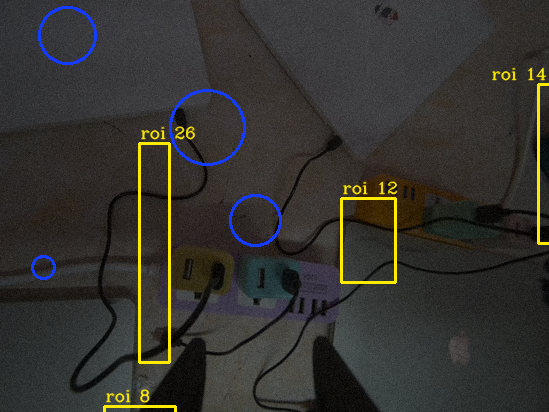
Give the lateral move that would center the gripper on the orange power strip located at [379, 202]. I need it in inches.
right: 4.9

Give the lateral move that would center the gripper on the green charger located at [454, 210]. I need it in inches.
right: 7.2

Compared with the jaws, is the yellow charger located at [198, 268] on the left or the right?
left

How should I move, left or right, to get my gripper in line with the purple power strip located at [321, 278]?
right

